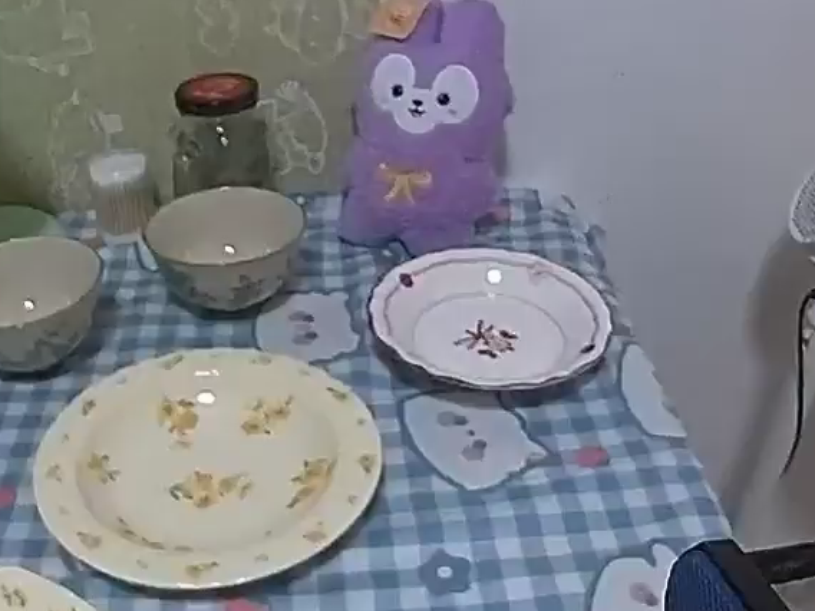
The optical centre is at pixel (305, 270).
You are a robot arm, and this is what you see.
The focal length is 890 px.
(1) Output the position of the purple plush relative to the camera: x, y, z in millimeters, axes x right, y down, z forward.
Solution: 107, -151, 701
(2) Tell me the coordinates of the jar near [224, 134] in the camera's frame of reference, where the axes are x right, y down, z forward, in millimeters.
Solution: -62, -133, 719
